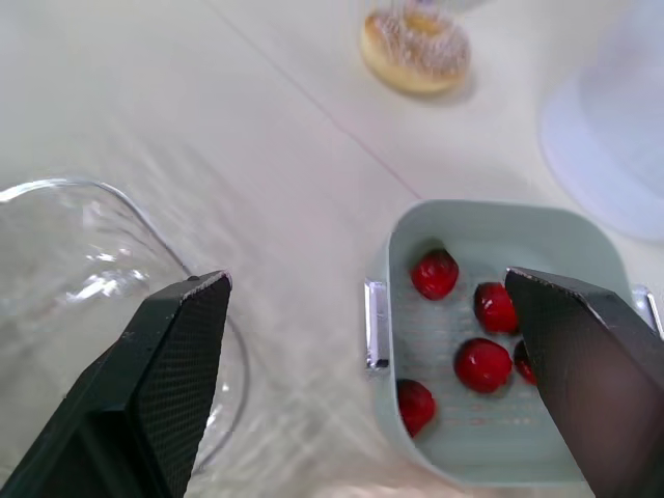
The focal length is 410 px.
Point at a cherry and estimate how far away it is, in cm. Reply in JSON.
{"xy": [434, 275], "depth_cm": 25.6}
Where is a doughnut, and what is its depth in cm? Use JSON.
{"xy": [413, 47], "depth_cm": 31.9}
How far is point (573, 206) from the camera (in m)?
0.319
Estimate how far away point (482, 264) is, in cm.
27.9
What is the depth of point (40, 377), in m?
0.220
